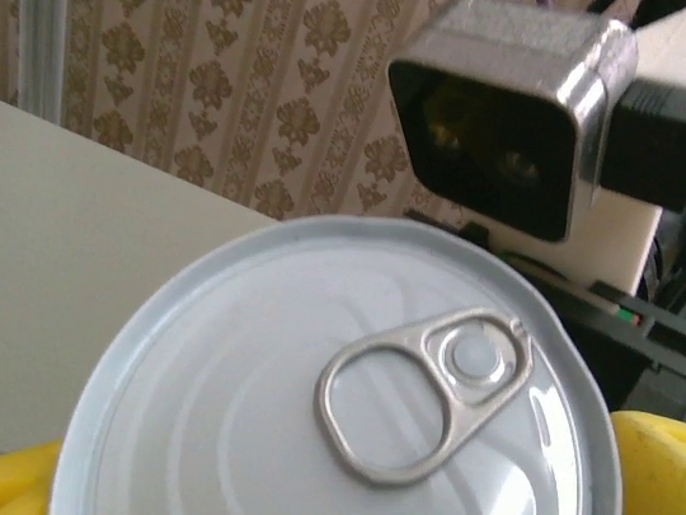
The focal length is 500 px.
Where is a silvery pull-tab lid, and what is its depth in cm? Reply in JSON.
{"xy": [347, 392], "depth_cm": 7.1}
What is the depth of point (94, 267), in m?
0.232
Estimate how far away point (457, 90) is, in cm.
8.8
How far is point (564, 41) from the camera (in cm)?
8.4
